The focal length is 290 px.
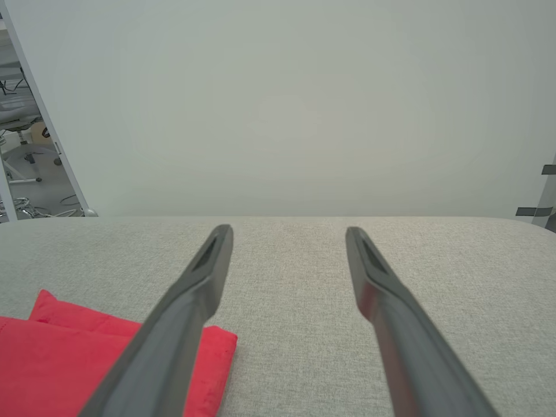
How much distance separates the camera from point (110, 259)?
0.395m

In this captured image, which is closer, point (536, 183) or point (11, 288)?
point (11, 288)

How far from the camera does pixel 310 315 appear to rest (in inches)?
10.97

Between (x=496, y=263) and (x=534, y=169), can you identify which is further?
(x=534, y=169)

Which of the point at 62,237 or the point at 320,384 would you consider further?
the point at 62,237

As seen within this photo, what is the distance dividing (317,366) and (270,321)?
0.201 ft

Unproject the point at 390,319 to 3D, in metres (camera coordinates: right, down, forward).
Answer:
(0.029, 0.029, 0.073)

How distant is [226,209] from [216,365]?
560 millimetres

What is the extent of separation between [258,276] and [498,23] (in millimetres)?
561

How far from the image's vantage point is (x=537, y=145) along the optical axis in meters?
0.519

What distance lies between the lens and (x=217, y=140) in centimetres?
67.5

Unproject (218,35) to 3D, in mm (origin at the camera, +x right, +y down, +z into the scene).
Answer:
(-119, -348, 562)

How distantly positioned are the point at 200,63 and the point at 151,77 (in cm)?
12.9

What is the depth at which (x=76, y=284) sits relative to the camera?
1.145 feet

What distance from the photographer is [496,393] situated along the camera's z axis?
0.662 feet

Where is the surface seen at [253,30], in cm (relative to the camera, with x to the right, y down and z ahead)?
(-4.7, -34.5, 54.4)

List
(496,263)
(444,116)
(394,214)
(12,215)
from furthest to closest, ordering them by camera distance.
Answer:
(12,215), (394,214), (444,116), (496,263)

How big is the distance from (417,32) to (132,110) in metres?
0.638

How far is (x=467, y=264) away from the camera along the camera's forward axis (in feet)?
1.092

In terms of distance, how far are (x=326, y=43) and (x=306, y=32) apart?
4.4cm

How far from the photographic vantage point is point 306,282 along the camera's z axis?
320 mm

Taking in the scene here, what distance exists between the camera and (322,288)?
0.310 meters

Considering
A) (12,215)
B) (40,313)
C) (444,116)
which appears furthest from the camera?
(12,215)
